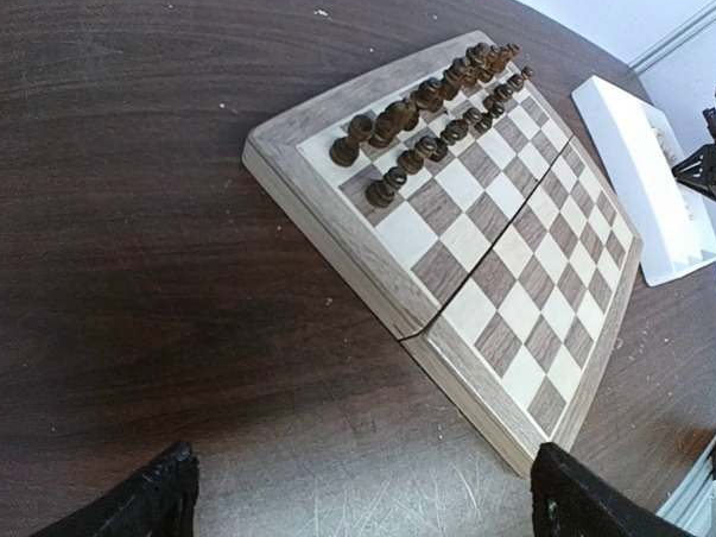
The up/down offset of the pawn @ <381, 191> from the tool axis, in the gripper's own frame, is 0.034 m up.
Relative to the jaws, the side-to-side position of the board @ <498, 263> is 0.085 m to the right.
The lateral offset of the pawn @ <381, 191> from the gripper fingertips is 0.008 m to the right.
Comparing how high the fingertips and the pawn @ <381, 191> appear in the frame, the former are lower.
